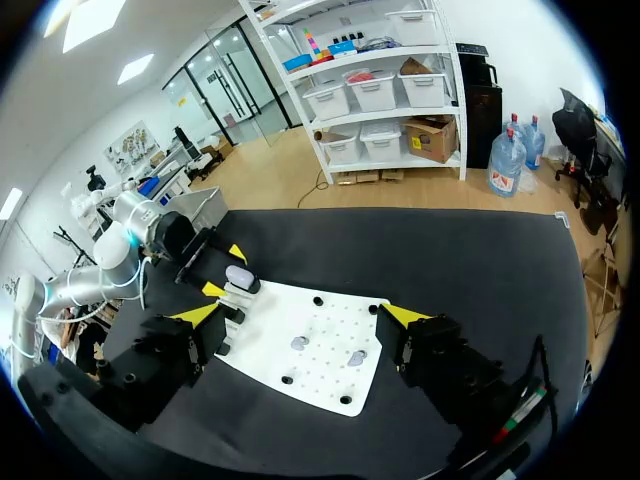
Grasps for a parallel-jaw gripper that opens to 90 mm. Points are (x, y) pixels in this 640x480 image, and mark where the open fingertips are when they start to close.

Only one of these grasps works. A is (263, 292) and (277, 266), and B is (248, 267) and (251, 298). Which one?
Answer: B

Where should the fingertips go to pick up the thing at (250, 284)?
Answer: [[240, 295], [253, 271]]

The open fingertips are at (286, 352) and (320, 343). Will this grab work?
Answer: Yes

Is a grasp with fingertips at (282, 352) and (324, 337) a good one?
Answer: Yes

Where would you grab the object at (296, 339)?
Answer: [[290, 349], [315, 342]]

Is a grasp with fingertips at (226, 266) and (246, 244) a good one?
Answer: Yes

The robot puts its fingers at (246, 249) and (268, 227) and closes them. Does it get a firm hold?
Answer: No

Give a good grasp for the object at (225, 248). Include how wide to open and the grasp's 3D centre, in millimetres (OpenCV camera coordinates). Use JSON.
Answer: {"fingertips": [[200, 243], [224, 231]], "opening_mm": 65, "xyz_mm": [-186, 9, 382]}

